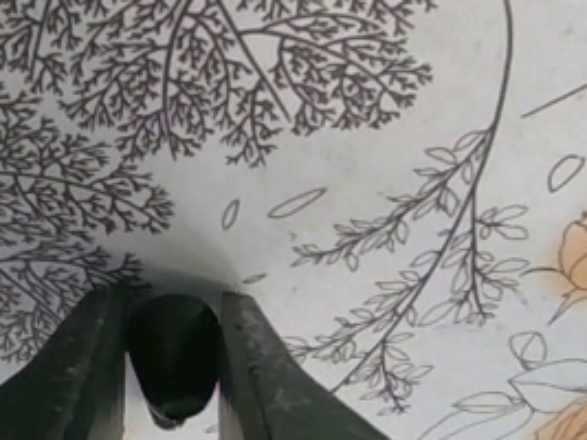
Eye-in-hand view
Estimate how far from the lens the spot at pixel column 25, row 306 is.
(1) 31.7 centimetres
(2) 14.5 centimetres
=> 2
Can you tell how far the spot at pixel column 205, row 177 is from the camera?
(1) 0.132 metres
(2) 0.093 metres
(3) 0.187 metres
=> 1
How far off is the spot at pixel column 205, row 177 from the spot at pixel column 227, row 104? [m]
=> 0.013 metres
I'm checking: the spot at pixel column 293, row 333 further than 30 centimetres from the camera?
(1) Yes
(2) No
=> 2
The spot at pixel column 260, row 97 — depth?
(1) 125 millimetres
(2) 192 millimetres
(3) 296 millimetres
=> 1
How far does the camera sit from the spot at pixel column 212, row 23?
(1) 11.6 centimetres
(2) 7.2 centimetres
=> 1
